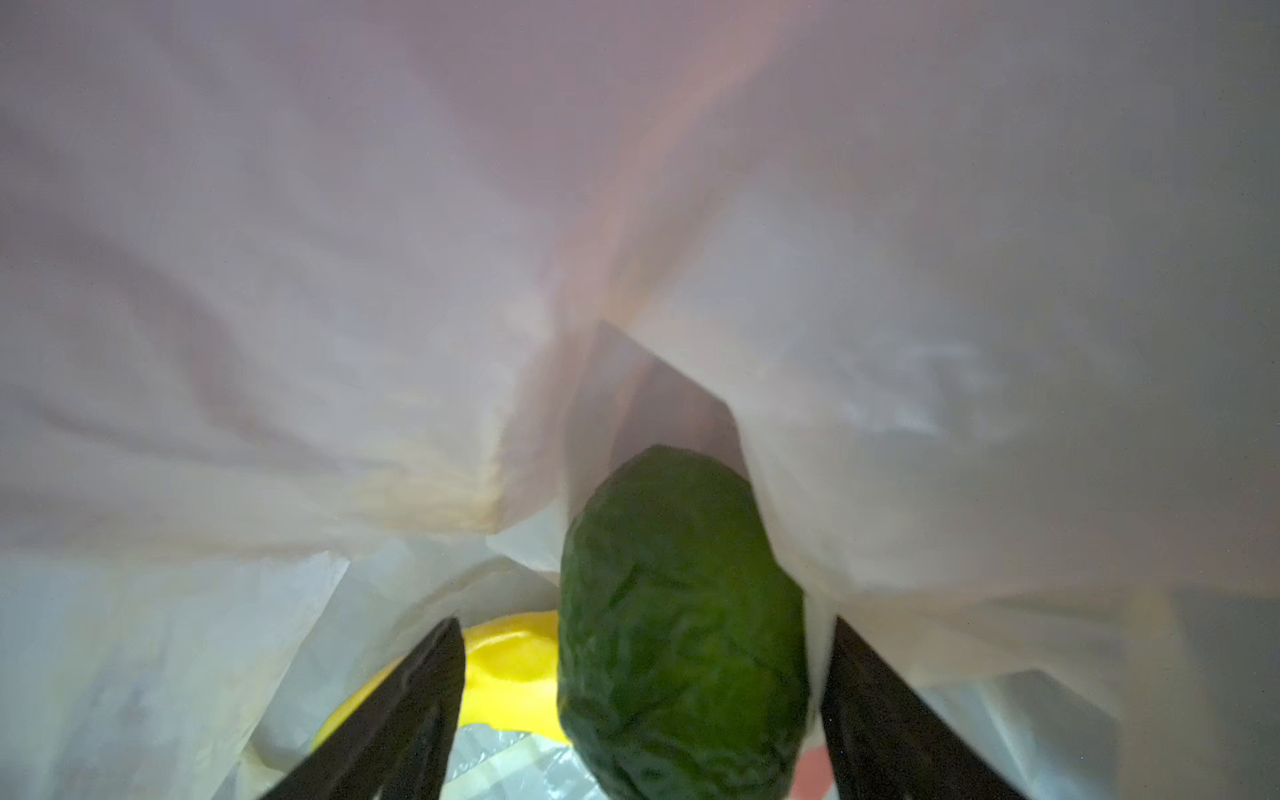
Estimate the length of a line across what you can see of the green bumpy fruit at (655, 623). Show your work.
Actual size ≈ 4.8 cm
Edges: (559, 623), (803, 623)
Apparent size = 803 − 559 = 244 px
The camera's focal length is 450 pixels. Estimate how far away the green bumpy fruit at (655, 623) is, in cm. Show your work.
Depth = focal length × actual size ÷ apparent size = 450 × 4.8 ÷ 244 = 8.9 cm
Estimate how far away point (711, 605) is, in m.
0.081
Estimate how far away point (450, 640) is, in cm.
9.1
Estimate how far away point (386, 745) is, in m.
0.069
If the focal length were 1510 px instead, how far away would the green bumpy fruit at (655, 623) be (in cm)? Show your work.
Depth = focal length × actual size ÷ apparent size = 1510 × 4.8 ÷ 244 = 29.7 cm
